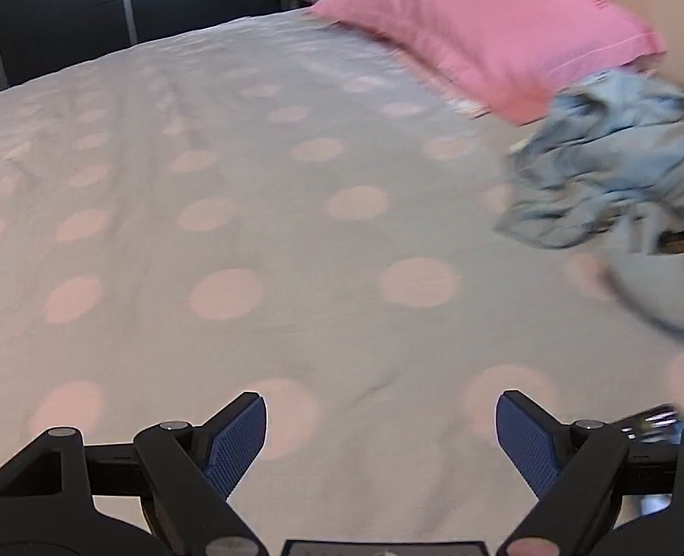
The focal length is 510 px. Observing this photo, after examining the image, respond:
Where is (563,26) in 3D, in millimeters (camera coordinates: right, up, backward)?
(385, 452, -774)

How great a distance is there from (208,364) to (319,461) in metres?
0.13

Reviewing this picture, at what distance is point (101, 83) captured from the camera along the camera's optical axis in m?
1.06

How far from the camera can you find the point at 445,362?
388mm

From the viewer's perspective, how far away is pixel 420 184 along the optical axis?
23.38 inches

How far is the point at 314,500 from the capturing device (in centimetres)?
30.6

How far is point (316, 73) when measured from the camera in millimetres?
943

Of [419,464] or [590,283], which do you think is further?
[590,283]

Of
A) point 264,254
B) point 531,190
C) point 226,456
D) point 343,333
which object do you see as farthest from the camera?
point 531,190

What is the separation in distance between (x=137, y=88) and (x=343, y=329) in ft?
2.79

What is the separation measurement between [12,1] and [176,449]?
8.311 ft

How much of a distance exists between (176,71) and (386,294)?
2.866 feet

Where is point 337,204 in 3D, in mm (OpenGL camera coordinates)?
(-5, 82, -571)

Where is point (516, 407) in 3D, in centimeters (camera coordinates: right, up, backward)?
(4.4, -3.3, -12.3)

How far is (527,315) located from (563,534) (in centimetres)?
38.3

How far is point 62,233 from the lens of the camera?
571mm

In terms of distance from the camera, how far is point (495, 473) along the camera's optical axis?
1.021 ft

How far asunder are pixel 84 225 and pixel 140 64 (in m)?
0.76

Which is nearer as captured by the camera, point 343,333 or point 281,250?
point 343,333

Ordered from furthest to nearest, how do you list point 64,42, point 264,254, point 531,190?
point 64,42 → point 531,190 → point 264,254

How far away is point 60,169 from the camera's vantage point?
718mm

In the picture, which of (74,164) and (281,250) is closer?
(281,250)

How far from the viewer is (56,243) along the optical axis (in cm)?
55.6
